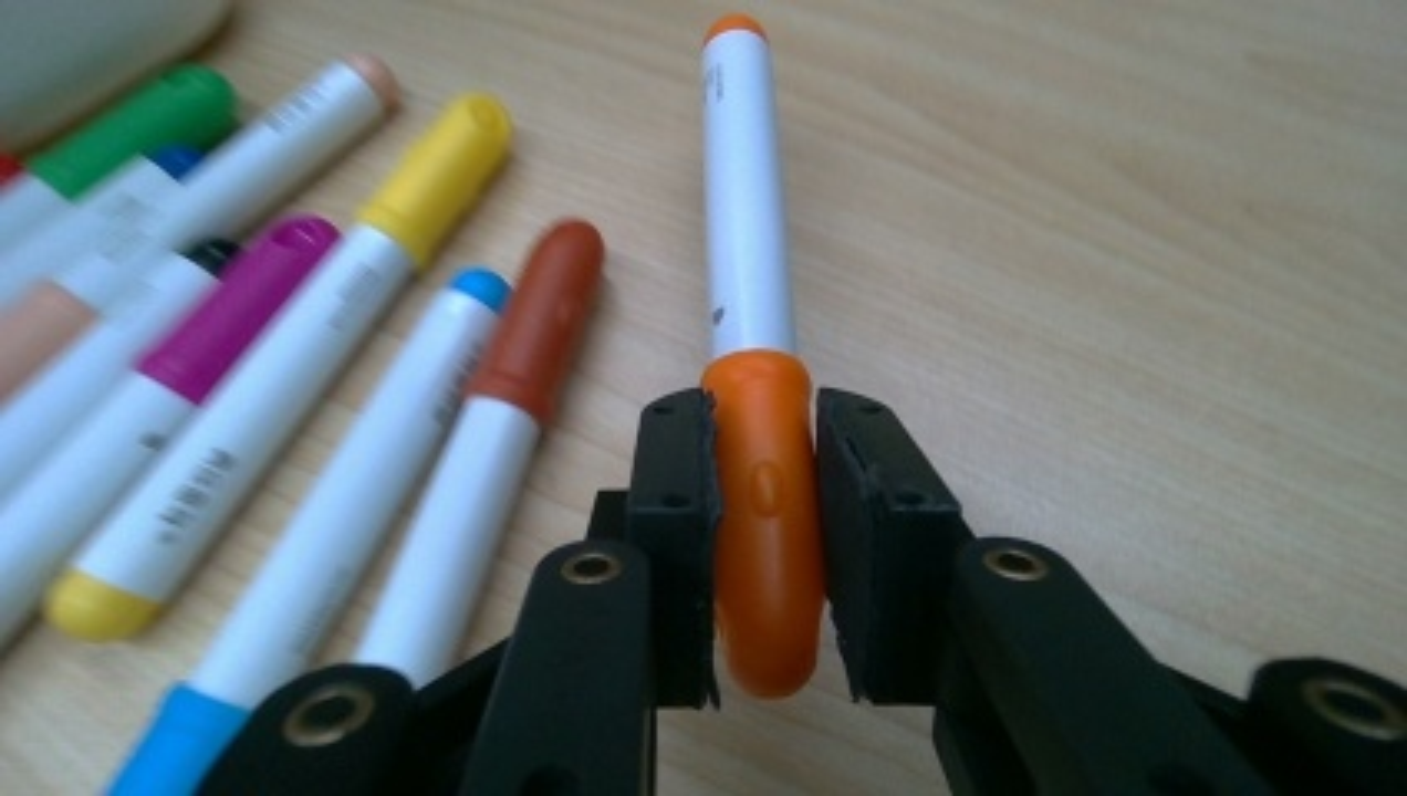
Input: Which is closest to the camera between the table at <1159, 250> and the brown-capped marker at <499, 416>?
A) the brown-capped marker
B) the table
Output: A
